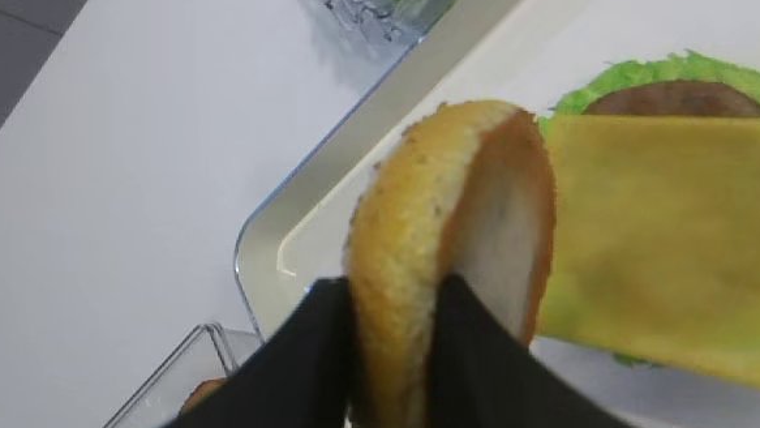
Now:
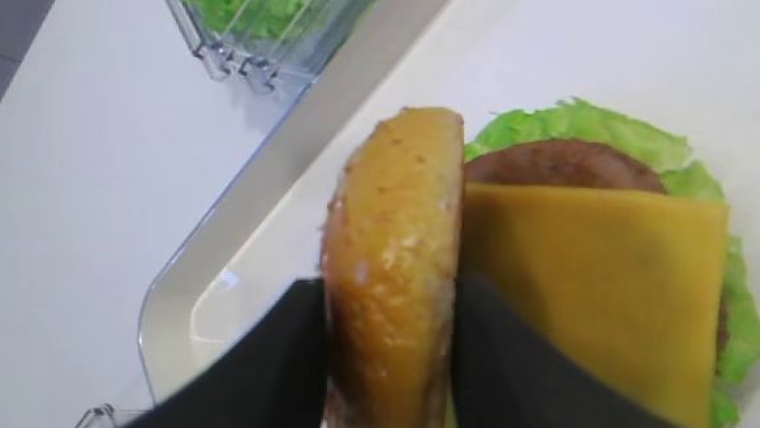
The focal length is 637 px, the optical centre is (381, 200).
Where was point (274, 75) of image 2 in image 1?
[393, 28]
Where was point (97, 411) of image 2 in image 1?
[205, 328]
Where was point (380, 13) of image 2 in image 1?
out of view
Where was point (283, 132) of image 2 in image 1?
[389, 84]
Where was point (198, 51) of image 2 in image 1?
[330, 1]
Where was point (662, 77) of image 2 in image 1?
[751, 41]
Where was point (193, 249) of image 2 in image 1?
[291, 190]
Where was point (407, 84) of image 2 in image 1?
[505, 45]
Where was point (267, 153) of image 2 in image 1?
[372, 102]
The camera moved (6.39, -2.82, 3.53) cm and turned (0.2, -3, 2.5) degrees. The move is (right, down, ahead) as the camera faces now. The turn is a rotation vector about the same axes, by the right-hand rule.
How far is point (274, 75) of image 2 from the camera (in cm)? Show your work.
Same point in image 1: (393, 28)
Lens distortion: small
With the camera's turn undone = (393, 28) rotated by (-0.2, 3, -2.5) degrees = (419, 29)
Shift in x = 419 - 274 = 145 px
Pixels from centre = 419 - 381 = 38 px
Depth = (focal length · move right - pixels from centre · move ahead) / shift = (637 · 6.39 - 38 · 3.53) / 145 = (4070.43 - 134.14) / 145 = 3936.29 / 145 = 27.1 cm
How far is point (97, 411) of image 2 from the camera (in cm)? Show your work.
Same point in image 1: (205, 328)
Lens distortion: small
With the camera's turn undone = (205, 328) rotated by (-0.2, 3, -2.5) degrees = (246, 335)
Shift in x = 246 - 97 = 149 px
Pixels from centre = 246 - 381 = -135 px
Depth = (focal length · move right - pixels from centre · move ahead) / shift = (637 · 6.39 - (-135) · 3.53) / 149 = (4070.43 - (-476.55)) / 149 = 4546.98 / 149 = 30.5 cm
